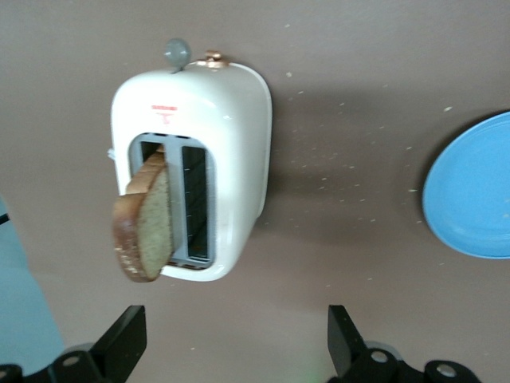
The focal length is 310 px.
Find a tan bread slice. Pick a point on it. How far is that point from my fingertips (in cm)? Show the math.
Where the fingertips would meet: pixel (238, 312), depth ≈ 16.4 cm
Tan bread slice: pixel (142, 229), depth ≈ 25.9 cm
Forward = object depth - fingertip depth = 25.9 - 16.4 = 9.5 cm
Right of the fingertips ≈ -8.7 cm
Down from the fingertips ≈ -3.3 cm
Total distance = √(forward² + right² + down²) = √(9.5² + (-8.7)² + (-3.3)²) = 13.3 cm
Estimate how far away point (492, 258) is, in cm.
41.3
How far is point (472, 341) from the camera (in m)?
0.503
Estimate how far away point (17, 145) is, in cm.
51.5
